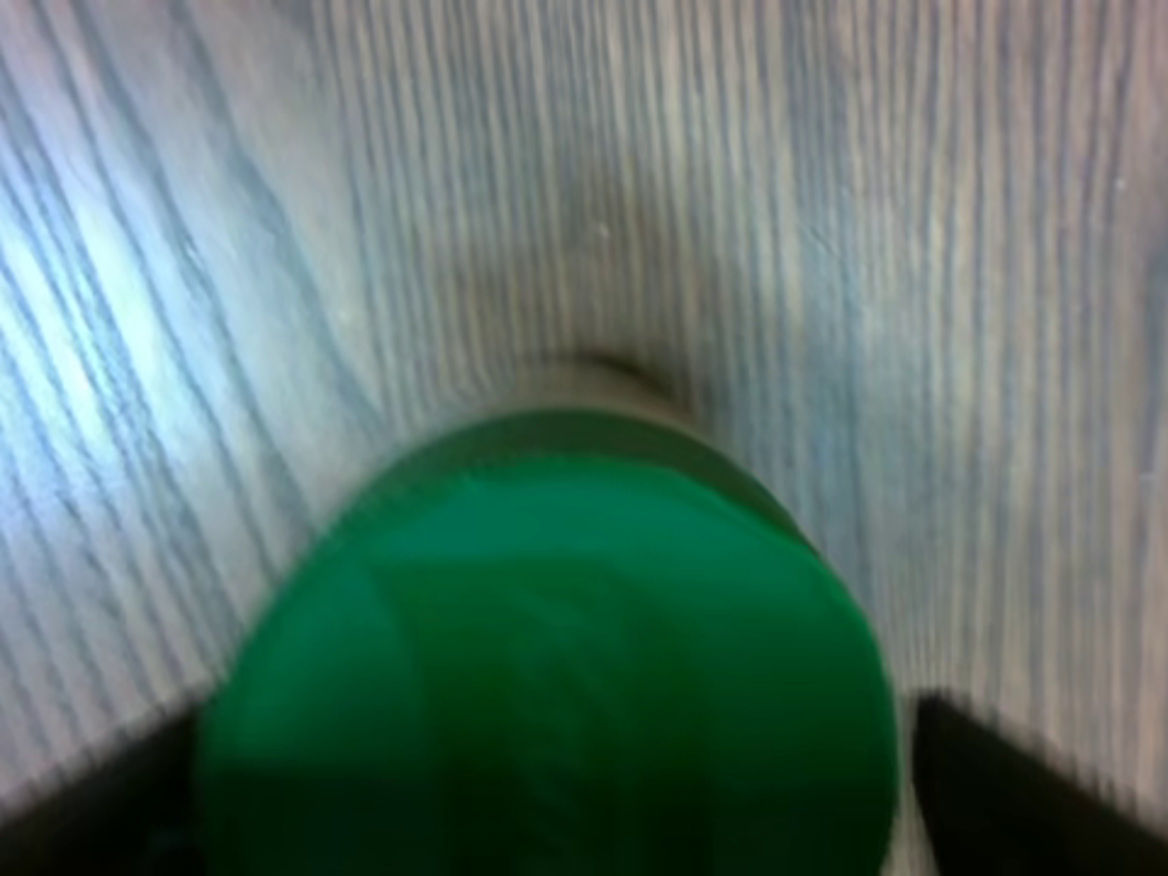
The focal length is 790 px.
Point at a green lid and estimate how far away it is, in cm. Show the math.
Pixel: (558, 680)
Edges: (249, 642), (874, 642)
Apparent size = 874 - 249 = 625 px
Actual size ≈ 5.5 cm
Depth = focal length * actual size / apparent size = 790 * 5.5 / 625 = 7.0 cm
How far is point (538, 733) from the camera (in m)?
0.070
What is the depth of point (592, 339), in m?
0.151
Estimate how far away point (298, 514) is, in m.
0.156
